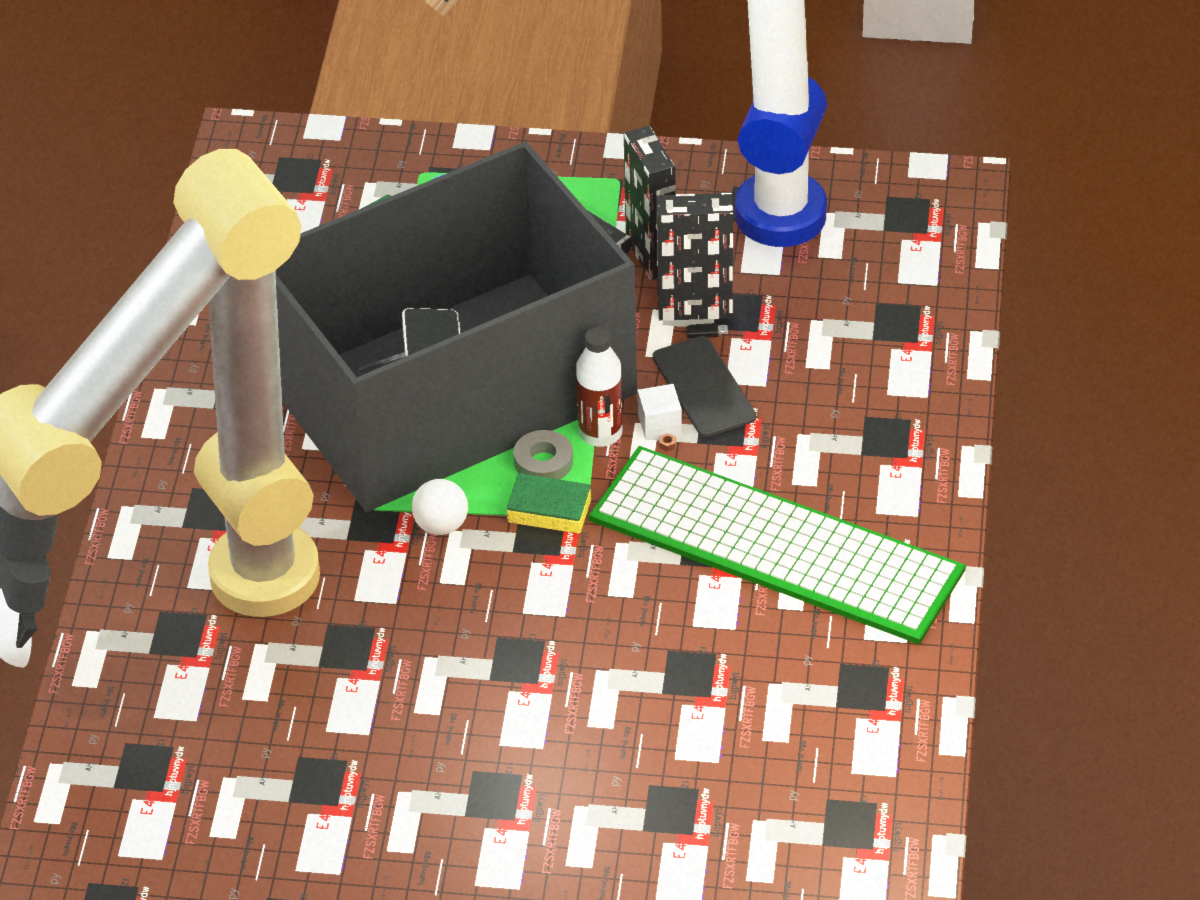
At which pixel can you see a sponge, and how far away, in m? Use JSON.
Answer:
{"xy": [549, 503], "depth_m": 4.580}

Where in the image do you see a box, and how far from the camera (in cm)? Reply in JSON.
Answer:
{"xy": [643, 190], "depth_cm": 479.5}

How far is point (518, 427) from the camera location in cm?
466.3

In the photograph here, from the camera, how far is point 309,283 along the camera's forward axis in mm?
4687

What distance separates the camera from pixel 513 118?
580.9 centimetres

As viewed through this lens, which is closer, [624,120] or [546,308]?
[546,308]

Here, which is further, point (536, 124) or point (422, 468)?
point (536, 124)

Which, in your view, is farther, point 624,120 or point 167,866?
point 624,120

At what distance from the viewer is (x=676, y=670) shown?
4435 millimetres

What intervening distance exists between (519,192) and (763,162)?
0.313m

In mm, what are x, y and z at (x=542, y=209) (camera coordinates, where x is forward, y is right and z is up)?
(4761, -71, 298)

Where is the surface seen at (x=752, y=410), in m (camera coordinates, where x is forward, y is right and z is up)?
(4.711, 0.187, 0.048)

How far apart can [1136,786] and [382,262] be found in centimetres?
145.4

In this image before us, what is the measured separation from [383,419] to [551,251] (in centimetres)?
39.3

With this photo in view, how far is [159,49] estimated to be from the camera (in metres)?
6.633

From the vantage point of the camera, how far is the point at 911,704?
14.411 ft

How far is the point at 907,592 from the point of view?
14.725 feet

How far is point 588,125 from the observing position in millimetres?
5794

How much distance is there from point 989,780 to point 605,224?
109.4cm
